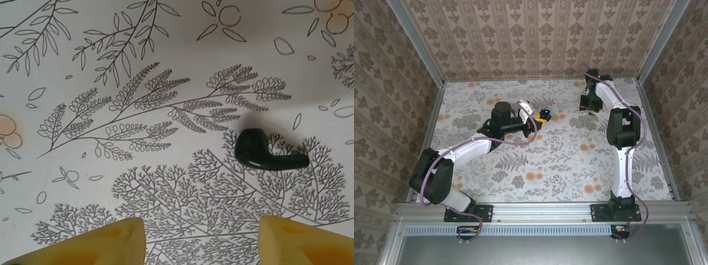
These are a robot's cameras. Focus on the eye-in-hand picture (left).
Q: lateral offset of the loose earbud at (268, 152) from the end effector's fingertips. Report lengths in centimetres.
Right: 2.7 cm.
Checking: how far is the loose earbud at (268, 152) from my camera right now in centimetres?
About 11.7 cm.
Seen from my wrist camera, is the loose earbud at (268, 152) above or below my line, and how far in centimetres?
Up: 1.0 cm.
